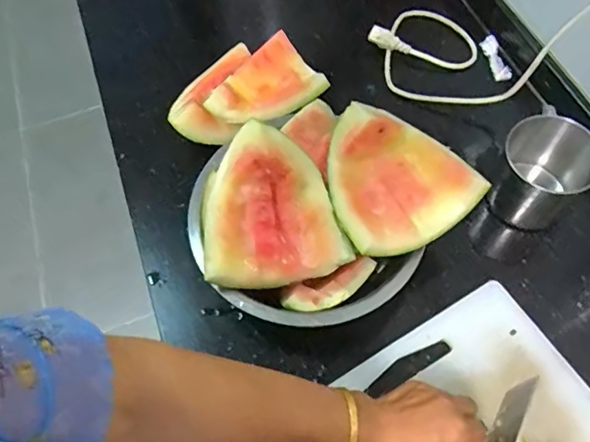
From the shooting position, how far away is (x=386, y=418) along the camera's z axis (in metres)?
0.443

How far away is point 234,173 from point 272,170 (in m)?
0.040

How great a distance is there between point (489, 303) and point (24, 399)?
48.1 centimetres

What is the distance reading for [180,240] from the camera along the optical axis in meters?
0.645

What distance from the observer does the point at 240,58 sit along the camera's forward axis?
0.724m

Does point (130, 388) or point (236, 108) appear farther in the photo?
point (236, 108)

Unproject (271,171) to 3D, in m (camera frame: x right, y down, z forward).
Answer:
(-0.025, -0.052, 0.549)

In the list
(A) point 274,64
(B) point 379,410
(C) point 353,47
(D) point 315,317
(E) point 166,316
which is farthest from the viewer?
(C) point 353,47

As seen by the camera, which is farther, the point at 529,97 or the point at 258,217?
the point at 529,97

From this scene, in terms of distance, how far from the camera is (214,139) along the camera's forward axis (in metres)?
0.666

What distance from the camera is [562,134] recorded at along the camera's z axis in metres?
0.579

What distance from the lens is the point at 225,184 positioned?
54.5 cm

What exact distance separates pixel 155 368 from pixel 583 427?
17.11 inches

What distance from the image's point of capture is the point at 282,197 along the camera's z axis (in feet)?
1.839

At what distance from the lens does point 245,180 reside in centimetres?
54.6

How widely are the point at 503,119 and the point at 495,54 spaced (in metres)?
0.131

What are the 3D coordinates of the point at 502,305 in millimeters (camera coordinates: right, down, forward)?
(231, 94, 573)

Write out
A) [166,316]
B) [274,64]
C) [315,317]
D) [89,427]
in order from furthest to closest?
[274,64]
[166,316]
[315,317]
[89,427]

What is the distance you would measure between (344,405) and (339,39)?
0.742m

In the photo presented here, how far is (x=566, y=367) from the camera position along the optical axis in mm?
542

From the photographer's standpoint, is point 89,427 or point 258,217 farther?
point 258,217

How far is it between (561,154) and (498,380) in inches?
10.68

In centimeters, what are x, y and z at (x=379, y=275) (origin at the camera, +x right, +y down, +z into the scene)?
(9.5, 6.2, 58.3)
